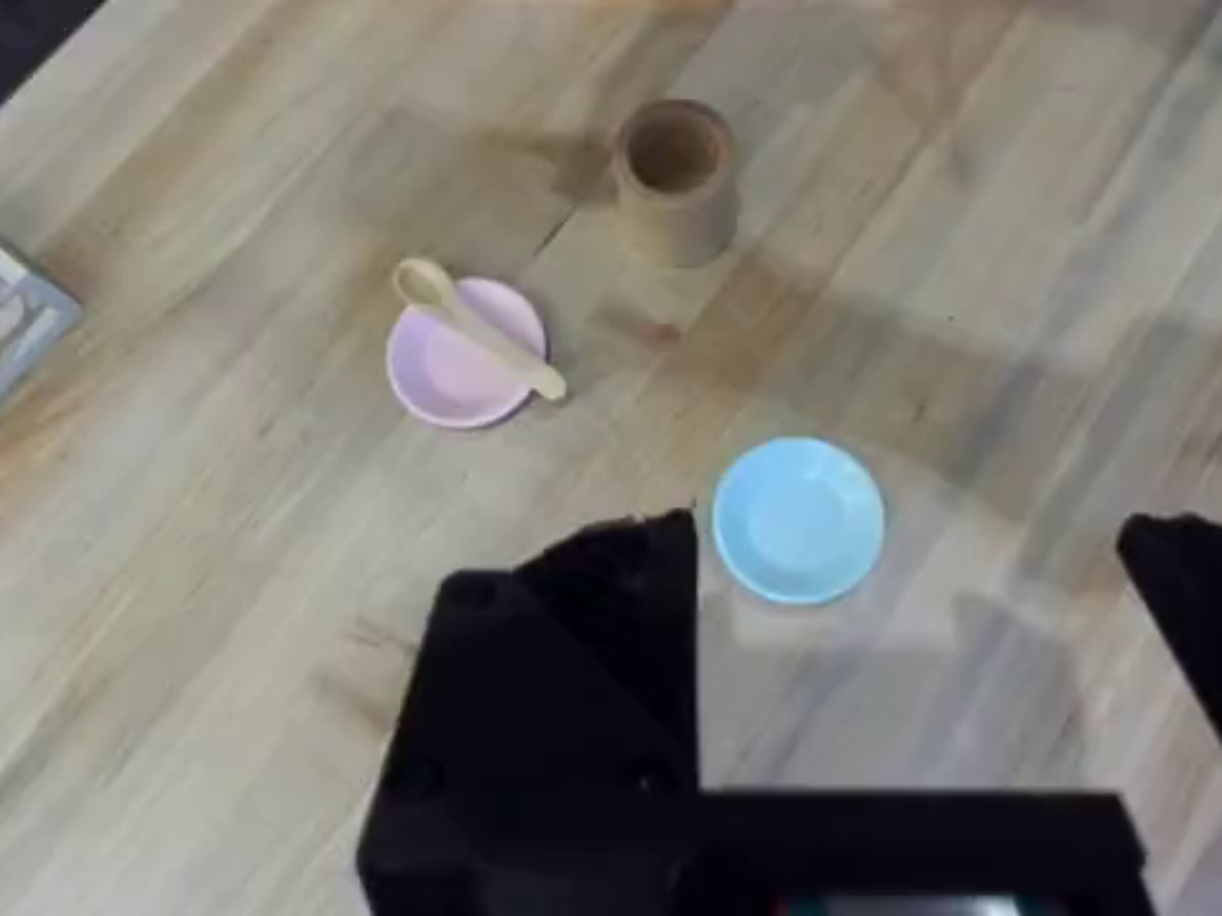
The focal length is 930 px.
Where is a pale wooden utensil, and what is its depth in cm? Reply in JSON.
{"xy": [427, 287], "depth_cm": 46.7}
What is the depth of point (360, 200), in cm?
50.0
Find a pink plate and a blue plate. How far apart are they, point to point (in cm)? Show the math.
Pink plate: pixel (460, 391), depth ~ 46.3 cm
Blue plate: pixel (799, 498), depth ~ 43.9 cm
Difference in the image plane ~ 17.5 cm
Depth difference = 46.3 - 43.9 = 2.4 cm
Distance = sqrt(difference in the image plane**2 + depth difference**2) = sqrt(17.5**2 + 2.4**2) = 17.7 cm
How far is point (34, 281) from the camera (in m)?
0.455
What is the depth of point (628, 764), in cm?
10.9
